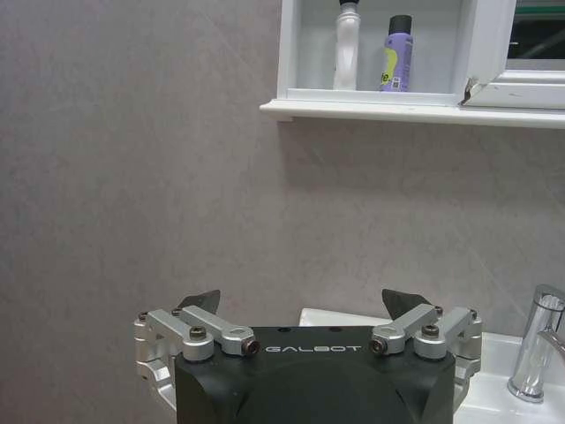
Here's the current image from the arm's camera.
> Estimate the camera's range to the spot at pixel (x=24, y=258).
79.8 cm
> Estimate the camera's range to the spot at pixel (x=317, y=311).
68.0 cm
> Estimate the camera's range to the spot at pixel (x=252, y=228).
69.2 cm
> Estimate the camera's range to the spot at pixel (x=326, y=299).
68.7 cm
> Estimate the camera's range to the spot at pixel (x=331, y=155).
64.1 cm
> Estimate the camera's range to the spot at pixel (x=162, y=156).
70.3 cm
> Give me the depth of the spot at pixel (x=374, y=246).
65.2 cm
